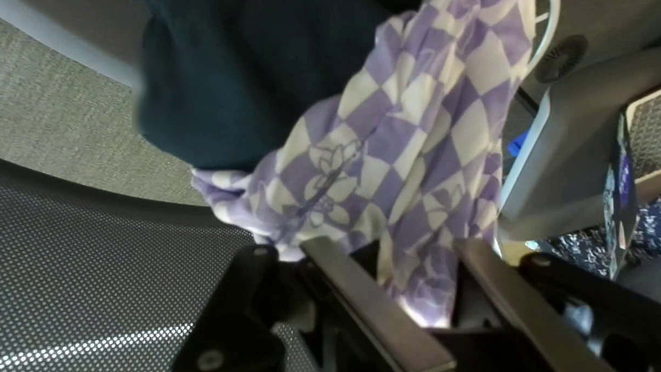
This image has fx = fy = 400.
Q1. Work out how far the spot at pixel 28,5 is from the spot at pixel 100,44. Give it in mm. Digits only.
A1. 60

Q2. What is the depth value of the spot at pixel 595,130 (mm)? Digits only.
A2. 620

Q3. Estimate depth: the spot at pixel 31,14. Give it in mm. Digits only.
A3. 343

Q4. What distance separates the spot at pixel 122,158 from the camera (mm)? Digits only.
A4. 1472

